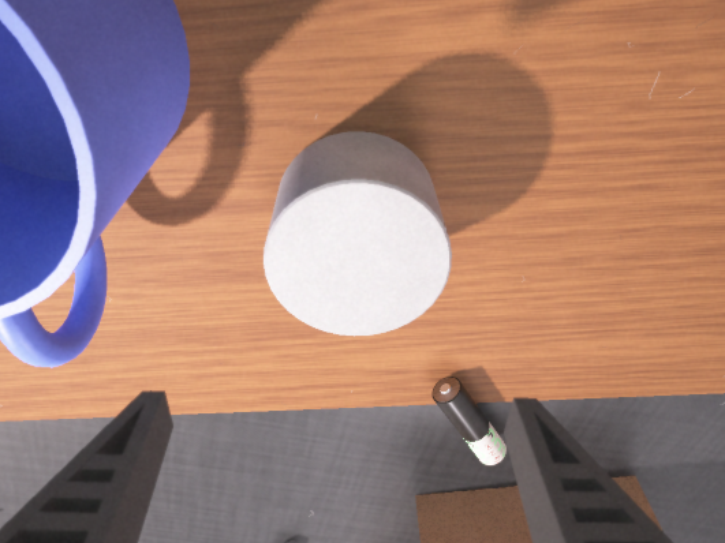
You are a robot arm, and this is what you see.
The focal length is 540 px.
How far left or right should I steer the arm to line up with the mug @ (14, 123)?
a: left 4.2 in
b: right 4.2 in
Answer: a: left 4.2 in
From the wrist camera, does the battery @ (468, 420) show up left or right of the gripper?
a: right
b: left
Answer: a: right
How much does the wrist need to advance for the fingertips to be even with the cylinder @ (357, 236)?
a: 2.2 in
b: 1.6 in
c: 3.2 in
Answer: a: 2.2 in
How much more forward travel do the fingers need to be level with the battery @ (468, 420)?
a: 5.5 in
b: 3.2 in
Answer: b: 3.2 in
